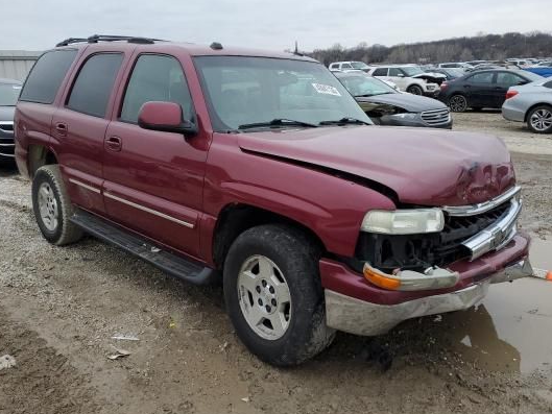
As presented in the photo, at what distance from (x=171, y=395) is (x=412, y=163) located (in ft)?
6.02

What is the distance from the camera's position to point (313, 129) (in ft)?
12.3

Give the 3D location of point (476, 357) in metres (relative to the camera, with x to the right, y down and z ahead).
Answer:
(1.25, 0.94, 3.44)

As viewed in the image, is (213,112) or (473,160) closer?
(473,160)

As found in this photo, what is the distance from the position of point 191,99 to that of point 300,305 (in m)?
1.64

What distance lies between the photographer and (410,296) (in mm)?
2762

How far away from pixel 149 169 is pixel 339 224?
67.5 inches

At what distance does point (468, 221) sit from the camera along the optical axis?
308 cm

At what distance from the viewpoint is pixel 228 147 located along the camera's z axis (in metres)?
3.37

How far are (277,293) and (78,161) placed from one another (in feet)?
8.43

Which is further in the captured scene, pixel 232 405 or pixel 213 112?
pixel 213 112

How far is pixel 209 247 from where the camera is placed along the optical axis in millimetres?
3551

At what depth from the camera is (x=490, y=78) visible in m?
18.8

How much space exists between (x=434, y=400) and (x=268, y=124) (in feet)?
6.59

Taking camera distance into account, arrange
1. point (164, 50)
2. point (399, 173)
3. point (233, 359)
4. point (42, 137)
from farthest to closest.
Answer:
point (42, 137) → point (164, 50) → point (233, 359) → point (399, 173)

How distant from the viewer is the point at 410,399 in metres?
2.99

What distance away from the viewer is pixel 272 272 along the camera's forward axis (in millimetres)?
3149

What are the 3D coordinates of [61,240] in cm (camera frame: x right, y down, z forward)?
(-214, 33, 531)

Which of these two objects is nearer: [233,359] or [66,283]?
[233,359]

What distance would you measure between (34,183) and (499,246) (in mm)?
4460

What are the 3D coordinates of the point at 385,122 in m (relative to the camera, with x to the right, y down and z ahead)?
(1.14, -0.88, 5.71)

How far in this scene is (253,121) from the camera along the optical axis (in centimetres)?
370

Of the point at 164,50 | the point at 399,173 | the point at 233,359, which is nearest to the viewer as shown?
the point at 399,173
